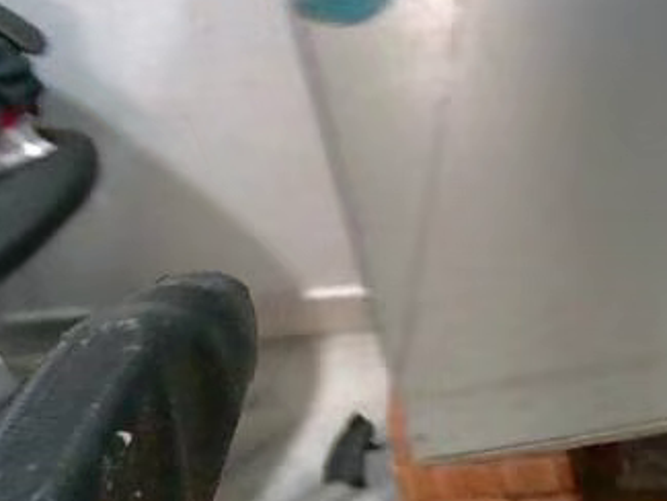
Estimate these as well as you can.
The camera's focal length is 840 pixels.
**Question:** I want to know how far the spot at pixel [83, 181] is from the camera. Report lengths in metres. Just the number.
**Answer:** 1.067

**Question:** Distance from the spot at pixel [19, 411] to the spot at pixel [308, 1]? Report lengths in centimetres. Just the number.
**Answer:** 53.1

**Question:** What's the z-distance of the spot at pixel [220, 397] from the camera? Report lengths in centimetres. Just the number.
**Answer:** 9.1

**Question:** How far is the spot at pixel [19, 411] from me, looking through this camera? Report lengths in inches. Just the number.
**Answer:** 2.7

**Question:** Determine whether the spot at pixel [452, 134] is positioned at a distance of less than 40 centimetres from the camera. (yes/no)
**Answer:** No

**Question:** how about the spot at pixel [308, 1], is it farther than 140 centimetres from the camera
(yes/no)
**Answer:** No

